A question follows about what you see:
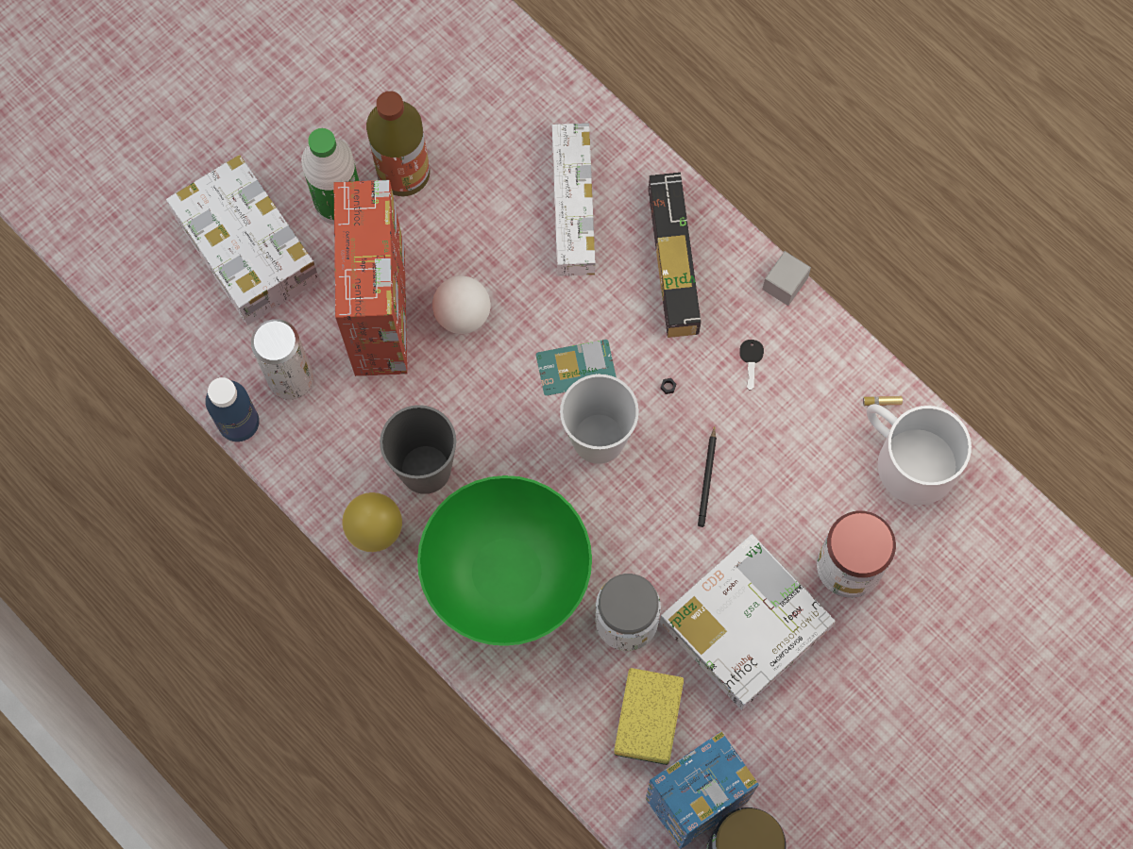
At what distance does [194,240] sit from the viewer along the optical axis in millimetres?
2381

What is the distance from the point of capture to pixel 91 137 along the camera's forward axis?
248.8 cm

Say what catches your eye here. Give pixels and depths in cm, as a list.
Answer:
- bottle (327, 169): 232.0 cm
- block (786, 278): 238.7 cm

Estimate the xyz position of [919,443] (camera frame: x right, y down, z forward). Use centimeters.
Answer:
(40.2, 2.2, 236.4)

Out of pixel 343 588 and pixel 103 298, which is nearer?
pixel 103 298

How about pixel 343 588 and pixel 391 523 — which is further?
pixel 343 588

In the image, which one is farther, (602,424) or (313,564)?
(313,564)

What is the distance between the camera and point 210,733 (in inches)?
119.74

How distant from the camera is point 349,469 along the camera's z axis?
2.365 meters

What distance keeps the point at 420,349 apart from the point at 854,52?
125.3cm

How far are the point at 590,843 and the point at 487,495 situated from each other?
865 millimetres

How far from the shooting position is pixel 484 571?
2.325 m

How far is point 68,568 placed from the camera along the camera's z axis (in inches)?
122.65

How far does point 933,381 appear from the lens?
10.469 feet

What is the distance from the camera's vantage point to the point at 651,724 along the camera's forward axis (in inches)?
88.66

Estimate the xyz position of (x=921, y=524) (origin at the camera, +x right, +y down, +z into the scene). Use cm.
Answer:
(40.0, 11.3, 234.0)

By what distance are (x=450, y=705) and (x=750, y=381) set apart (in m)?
0.894

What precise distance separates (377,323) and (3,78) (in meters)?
0.637
